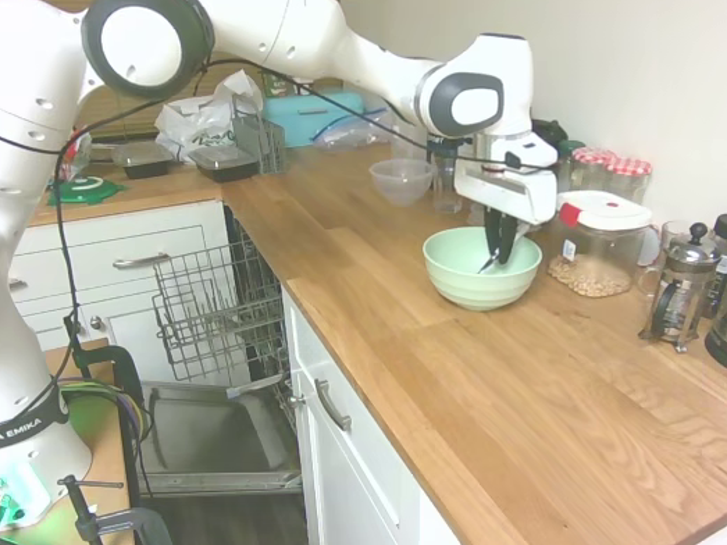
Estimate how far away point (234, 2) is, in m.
0.565
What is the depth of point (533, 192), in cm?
76.8
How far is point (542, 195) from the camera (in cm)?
77.3
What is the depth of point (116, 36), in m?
0.493
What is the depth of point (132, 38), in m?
0.496
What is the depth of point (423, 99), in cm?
72.8
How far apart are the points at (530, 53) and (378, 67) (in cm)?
21.1
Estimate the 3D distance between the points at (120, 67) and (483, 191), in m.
0.544
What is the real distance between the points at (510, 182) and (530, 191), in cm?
5.0
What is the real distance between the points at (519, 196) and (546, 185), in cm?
4.5
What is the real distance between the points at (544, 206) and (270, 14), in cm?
43.9
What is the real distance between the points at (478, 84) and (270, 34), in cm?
27.3
